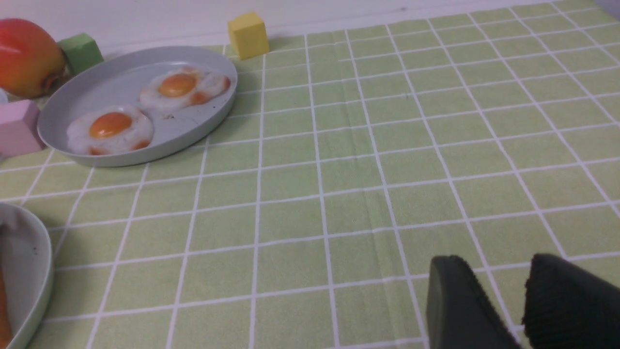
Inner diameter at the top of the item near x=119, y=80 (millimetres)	178
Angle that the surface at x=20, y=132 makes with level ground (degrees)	89
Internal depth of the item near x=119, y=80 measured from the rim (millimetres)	16
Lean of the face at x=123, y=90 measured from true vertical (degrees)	88
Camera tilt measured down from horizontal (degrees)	42
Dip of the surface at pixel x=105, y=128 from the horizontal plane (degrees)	12
